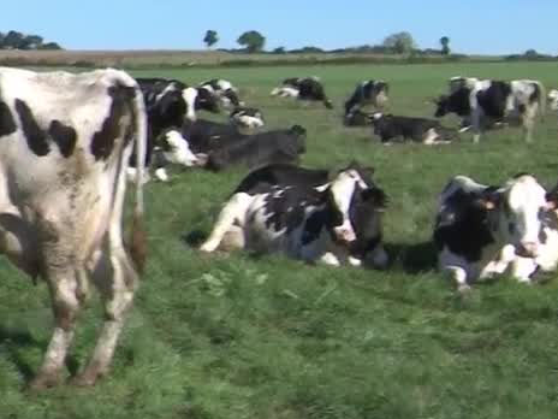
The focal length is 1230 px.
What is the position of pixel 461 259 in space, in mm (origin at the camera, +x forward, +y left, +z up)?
(12047, -1709, -474)

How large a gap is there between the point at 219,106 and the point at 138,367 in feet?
103

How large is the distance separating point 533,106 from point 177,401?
26079mm

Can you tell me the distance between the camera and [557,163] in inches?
876

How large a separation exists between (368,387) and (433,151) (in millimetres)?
18751

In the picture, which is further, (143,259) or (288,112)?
(288,112)

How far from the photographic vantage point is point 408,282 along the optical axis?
11.5m

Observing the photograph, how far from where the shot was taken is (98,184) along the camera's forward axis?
310 inches

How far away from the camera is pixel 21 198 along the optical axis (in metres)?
7.81

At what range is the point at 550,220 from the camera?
40.5ft

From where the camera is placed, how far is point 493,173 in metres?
20.4

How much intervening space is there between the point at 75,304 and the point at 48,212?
0.63 metres

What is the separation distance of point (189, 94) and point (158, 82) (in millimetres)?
3248

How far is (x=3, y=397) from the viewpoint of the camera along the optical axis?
7182 mm

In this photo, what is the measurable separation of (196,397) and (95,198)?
56.9 inches

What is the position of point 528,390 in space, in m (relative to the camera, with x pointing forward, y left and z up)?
(7.58, -1.46, -1.07)

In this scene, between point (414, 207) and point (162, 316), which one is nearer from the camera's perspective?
point (162, 316)

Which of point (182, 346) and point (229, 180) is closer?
point (182, 346)

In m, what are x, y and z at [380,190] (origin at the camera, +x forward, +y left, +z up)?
(13.02, -1.04, 0.19)

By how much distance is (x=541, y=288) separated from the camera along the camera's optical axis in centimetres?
1103

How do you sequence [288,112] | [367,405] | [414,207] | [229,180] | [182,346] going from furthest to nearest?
[288,112] → [229,180] → [414,207] → [182,346] → [367,405]

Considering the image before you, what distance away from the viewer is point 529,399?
24.3 feet

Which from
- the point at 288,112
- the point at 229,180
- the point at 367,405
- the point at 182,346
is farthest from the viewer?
the point at 288,112
